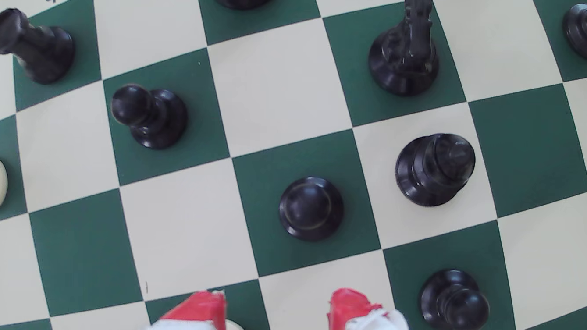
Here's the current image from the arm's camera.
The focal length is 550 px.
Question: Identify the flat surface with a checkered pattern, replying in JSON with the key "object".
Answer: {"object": "chessboard"}

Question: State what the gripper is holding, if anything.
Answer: The gripper doesn't appear to be holding anything in view.

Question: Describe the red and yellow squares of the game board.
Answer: The board's squares are actually green and white, not red and yellow.

Question: Is the black pawn seen at (x=311, y=207) more than 86 millimetres from where the picture was taken? True or false?
Answer: True

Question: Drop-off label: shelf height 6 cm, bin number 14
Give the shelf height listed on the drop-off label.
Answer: 6 cm

Question: Less than 400 millimetres between the lens and the point at (x=355, y=40)? True or false?
Answer: True

